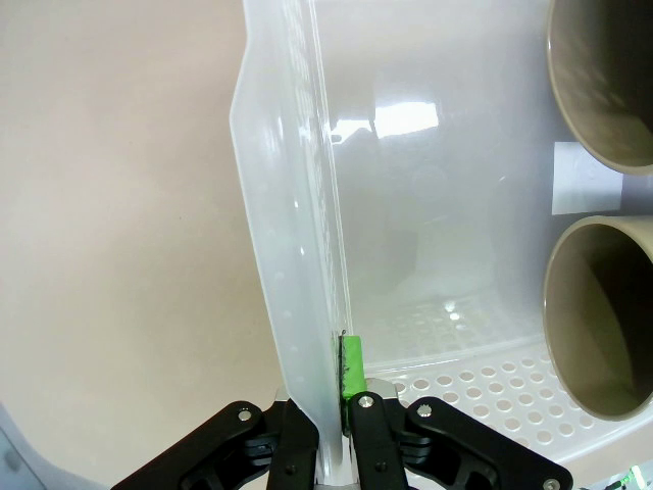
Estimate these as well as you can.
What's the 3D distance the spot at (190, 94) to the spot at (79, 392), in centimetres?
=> 28.8 cm
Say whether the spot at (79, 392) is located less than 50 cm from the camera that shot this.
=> yes
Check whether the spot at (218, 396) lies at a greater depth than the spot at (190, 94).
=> yes
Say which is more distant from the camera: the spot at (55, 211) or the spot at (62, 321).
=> the spot at (62, 321)
